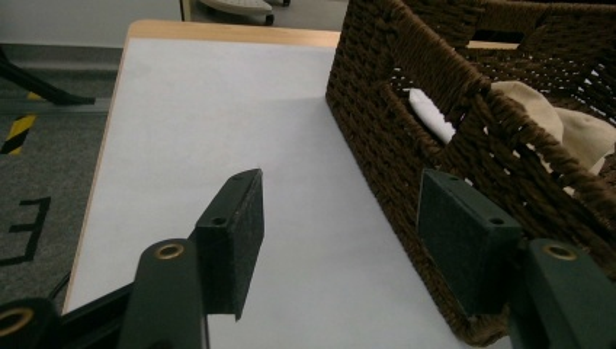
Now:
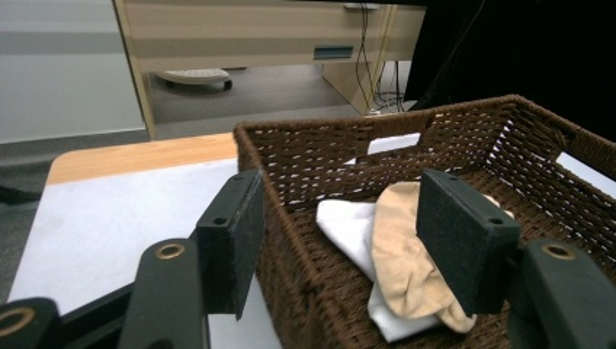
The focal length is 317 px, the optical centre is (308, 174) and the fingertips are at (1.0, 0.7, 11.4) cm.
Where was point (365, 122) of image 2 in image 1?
[479, 2]
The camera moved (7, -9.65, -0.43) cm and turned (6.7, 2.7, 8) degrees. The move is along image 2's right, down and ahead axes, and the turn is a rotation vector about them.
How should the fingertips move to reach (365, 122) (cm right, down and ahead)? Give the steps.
In image 1: (479, 2)
Lens distortion: small
Corrected for the turn = (479, 2) rotated by (-6.7, -2.7, -8) degrees = (430, 31)
Shift in y = 31 - 122 = -91 px
Pixels from centre = 31 - 174 = -143 px
Depth = (focal length * move down - pixels from centre * move ahead) / shift = (317 * (-9.65) - (-143) * (-0.43)) / (-91) = (-3059.05 - 61.49) / (-91) = -3120.54 / (-91) = 34.3 cm
Right of the camera = (x - centre x) * depth / focal length = (365 - 308) * 34.3 / 317 = 6.2 cm
Down from the camera = (y - centre y) * depth / focal length = (122 - 174) * 34.3 / 317 = -5.6 cm
Offset = (right, down, depth) - fingertips = (6.2, -5.6, 34.3) - (1.0, 0.7, 11.4) = (5.2, -6.3, 22.9) cm
Is that point where the fingertips would close? no
